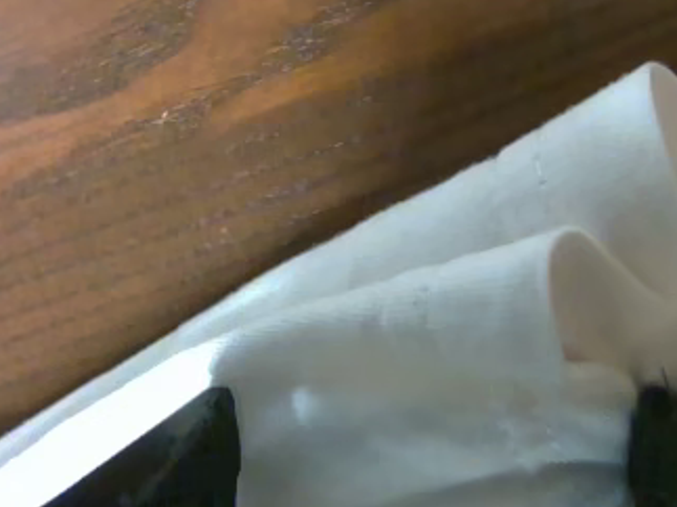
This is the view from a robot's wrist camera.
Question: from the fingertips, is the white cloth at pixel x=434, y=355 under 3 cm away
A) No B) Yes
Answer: B

